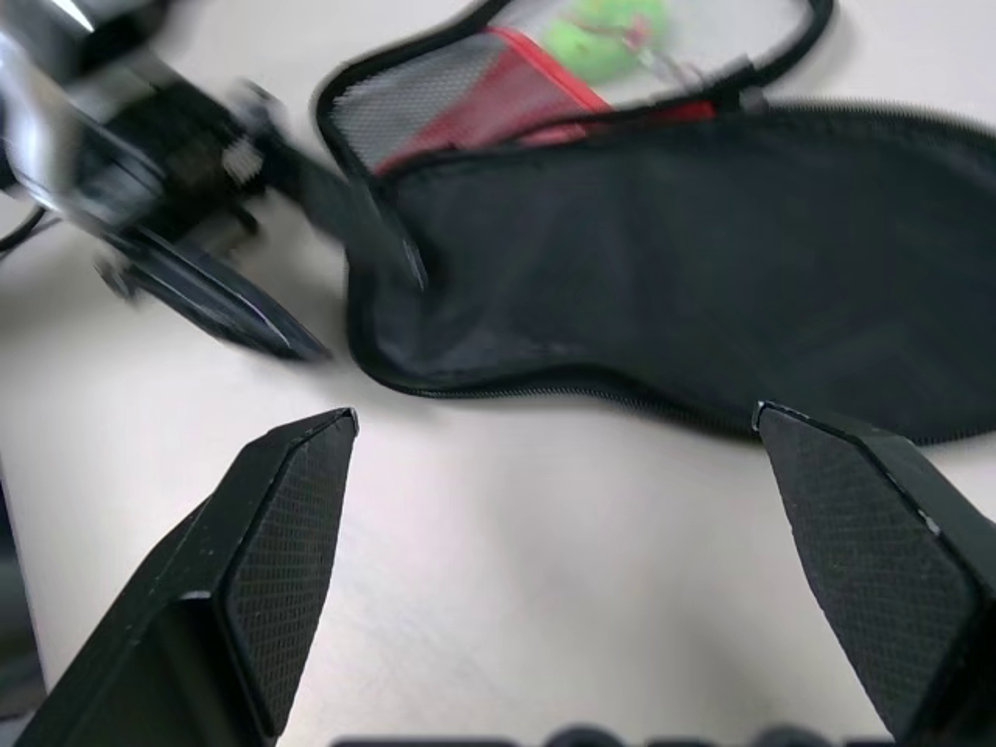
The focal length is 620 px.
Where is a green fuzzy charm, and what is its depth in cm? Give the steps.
Pixel: (599, 39)
Endpoints: (543, 42), (660, 42)
Apparent size = 660 - 543 = 117 px
Real size ≈ 6.2 cm
Distance from the camera = focal length × real size / apparent size = 620 × 6.2 / 117 = 32.9 cm
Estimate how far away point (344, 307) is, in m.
0.248
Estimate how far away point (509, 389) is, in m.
0.219
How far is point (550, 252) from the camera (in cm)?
24.7
